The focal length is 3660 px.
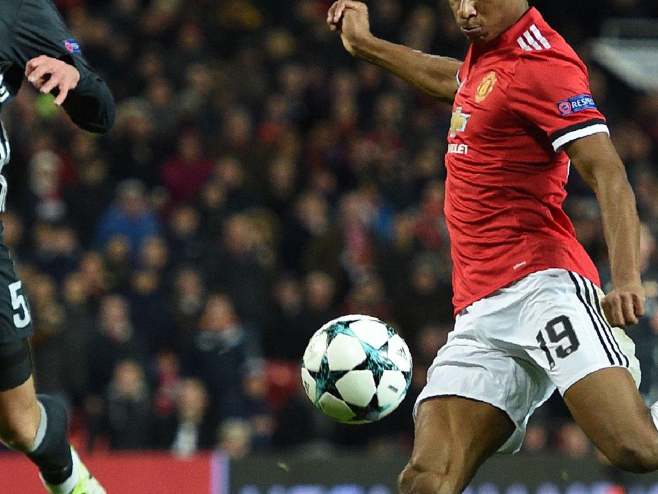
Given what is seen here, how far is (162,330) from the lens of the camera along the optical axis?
1222 inches

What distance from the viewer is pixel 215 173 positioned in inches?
1280

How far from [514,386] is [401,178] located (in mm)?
22018

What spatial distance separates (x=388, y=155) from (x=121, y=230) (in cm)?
356

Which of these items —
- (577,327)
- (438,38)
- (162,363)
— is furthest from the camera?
(438,38)

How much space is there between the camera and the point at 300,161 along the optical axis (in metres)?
34.7

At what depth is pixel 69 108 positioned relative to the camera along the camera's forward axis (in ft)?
42.1

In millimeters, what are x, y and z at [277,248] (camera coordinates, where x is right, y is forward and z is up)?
(-467, 32968, -14)

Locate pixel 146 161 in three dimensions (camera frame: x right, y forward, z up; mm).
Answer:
(-1640, 32966, 773)

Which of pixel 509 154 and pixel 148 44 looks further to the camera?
pixel 148 44

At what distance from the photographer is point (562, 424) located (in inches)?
1319

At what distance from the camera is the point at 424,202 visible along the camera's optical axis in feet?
109

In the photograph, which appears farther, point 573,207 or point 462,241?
point 573,207

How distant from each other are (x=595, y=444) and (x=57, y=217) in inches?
775

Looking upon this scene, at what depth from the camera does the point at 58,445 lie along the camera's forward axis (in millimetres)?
14666

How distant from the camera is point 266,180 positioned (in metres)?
33.3

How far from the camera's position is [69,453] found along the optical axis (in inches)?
587

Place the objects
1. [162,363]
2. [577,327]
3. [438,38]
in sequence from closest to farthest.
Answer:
1. [577,327]
2. [162,363]
3. [438,38]

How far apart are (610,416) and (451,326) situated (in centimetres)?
2044

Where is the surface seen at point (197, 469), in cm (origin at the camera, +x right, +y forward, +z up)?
(-111, 3092, -188)

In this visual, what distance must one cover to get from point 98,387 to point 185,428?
0.90 metres

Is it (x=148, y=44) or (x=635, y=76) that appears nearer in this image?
(x=148, y=44)

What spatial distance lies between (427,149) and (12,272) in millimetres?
21136
